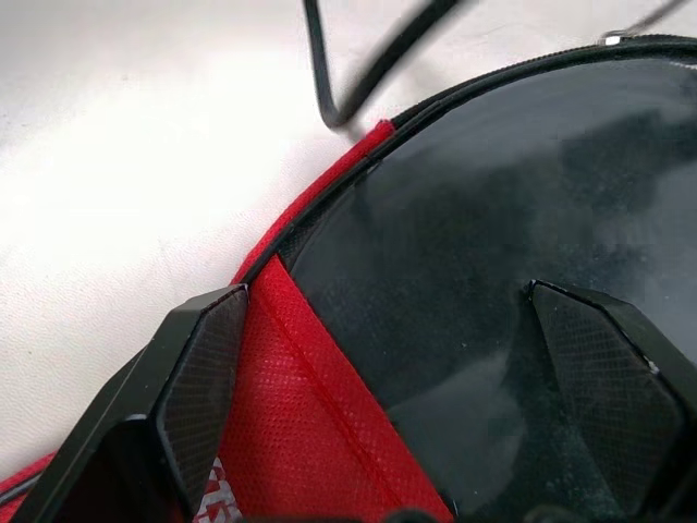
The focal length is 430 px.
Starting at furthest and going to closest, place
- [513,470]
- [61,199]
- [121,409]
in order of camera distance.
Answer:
1. [61,199]
2. [513,470]
3. [121,409]

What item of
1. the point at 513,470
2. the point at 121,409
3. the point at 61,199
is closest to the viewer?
the point at 121,409

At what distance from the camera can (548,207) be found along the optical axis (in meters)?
0.110

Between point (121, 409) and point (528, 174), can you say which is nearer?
point (121, 409)

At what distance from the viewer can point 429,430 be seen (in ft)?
0.319

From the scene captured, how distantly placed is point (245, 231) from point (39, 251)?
61 mm

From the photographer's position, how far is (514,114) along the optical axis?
11.7 cm

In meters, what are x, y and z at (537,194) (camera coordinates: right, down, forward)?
(0.051, -0.017, 0.111)

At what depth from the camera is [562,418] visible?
100 millimetres

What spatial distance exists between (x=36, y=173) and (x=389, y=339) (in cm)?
12.4

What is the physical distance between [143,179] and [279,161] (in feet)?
0.143

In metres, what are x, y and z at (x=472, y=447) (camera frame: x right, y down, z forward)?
(0.029, 0.042, 0.096)

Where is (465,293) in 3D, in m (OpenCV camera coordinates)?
(0.030, 0.008, 0.106)

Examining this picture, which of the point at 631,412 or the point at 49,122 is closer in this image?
the point at 631,412

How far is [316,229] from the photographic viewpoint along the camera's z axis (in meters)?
0.106

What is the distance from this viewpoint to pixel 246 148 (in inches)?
5.46

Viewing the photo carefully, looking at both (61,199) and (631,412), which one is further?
(61,199)

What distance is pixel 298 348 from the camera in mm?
100

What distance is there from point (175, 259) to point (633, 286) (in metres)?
0.122

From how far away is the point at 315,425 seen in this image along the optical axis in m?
0.094

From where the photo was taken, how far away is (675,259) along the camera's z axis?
0.115 metres

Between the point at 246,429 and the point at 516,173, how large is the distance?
92mm

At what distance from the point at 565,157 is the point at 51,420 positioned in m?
0.149
